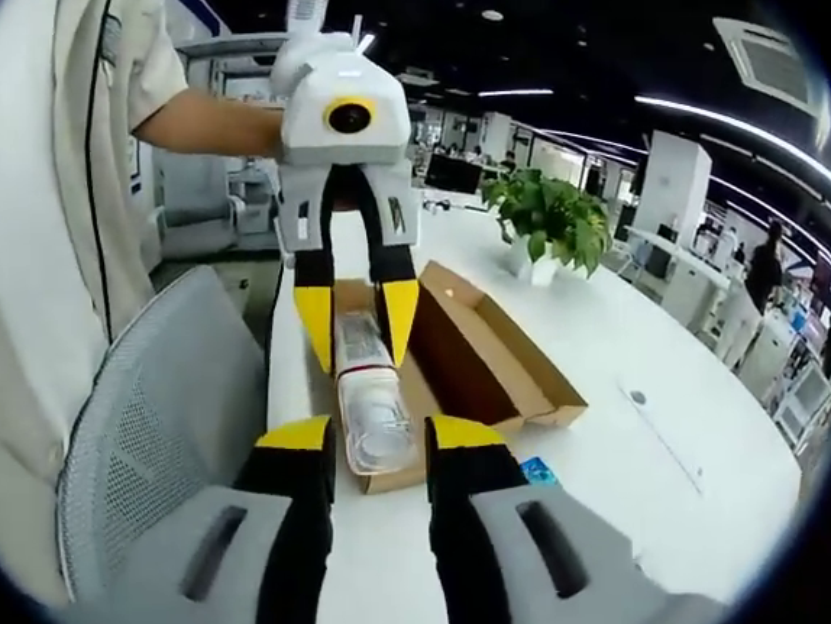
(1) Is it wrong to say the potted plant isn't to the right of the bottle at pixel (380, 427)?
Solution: yes
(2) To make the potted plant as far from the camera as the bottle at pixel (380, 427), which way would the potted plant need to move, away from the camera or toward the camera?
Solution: toward the camera
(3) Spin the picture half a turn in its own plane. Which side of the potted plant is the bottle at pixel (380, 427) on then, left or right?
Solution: right
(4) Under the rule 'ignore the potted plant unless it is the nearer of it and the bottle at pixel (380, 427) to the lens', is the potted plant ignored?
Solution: yes
